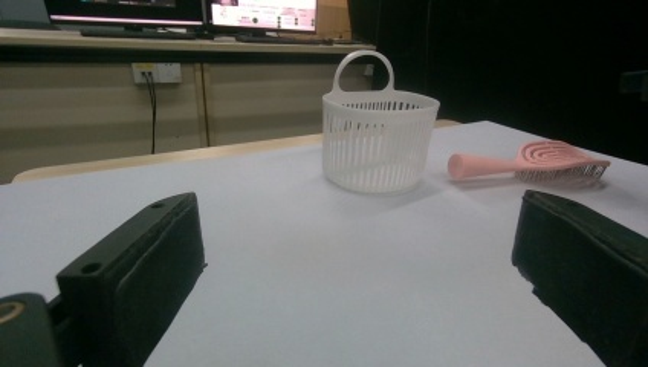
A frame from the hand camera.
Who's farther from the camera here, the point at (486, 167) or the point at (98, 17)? the point at (98, 17)
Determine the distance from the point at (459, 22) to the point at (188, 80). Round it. 1.1 m
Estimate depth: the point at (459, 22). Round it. 1.3 m
